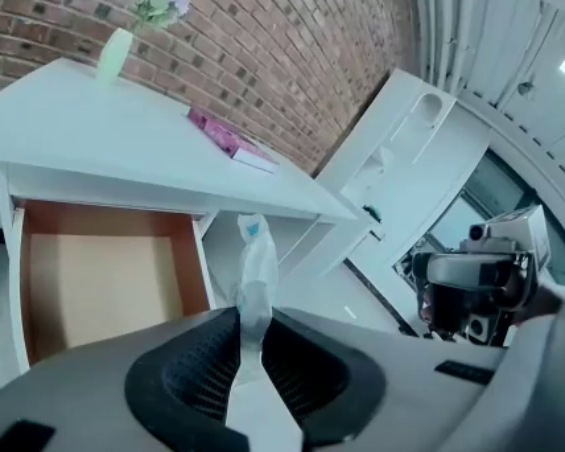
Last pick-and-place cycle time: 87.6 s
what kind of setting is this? It's an indoor room with a white desk against a brick wall.
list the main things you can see White desk, open drawer, vase with flowers, pink book or box, gripper holding a plastic item, brick wall, white cabinet
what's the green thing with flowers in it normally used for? It's a vase, normally used to hold and display flowers.
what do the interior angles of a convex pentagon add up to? They add up to 540 degrees.
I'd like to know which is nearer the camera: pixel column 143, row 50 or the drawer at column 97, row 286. drawer at column 97, row 286
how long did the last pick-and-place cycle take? The last pick-and-place cycle took 87.6 s.
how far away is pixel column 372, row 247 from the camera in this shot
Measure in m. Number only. 2.66
